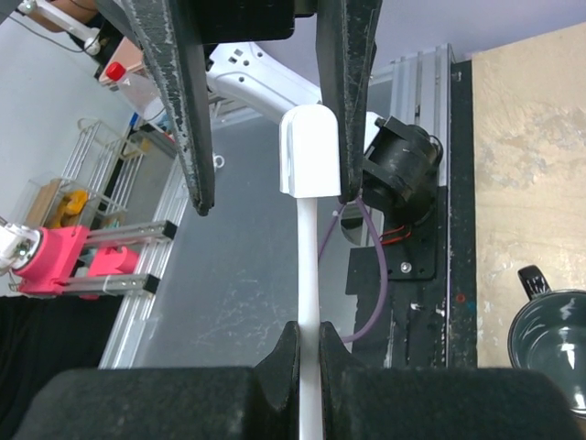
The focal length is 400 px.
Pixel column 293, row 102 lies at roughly 42.2 centimetres from the camera.
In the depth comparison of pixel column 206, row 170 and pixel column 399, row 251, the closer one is pixel column 206, row 170.
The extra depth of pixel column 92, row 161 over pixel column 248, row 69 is 216.9 centimetres.
